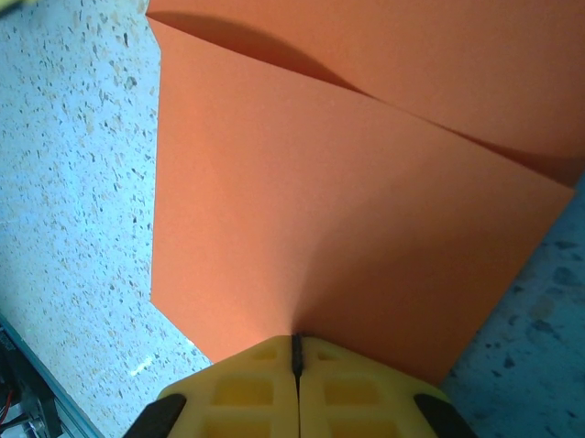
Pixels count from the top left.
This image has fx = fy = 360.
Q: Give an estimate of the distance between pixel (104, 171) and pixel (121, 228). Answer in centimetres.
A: 2.3
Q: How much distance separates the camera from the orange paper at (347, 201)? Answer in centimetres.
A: 7.4
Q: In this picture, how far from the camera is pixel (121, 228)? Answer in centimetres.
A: 14.0
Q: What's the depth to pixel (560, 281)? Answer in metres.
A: 0.054
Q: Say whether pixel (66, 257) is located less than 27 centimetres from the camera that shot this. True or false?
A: true
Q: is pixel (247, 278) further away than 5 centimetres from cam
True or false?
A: true
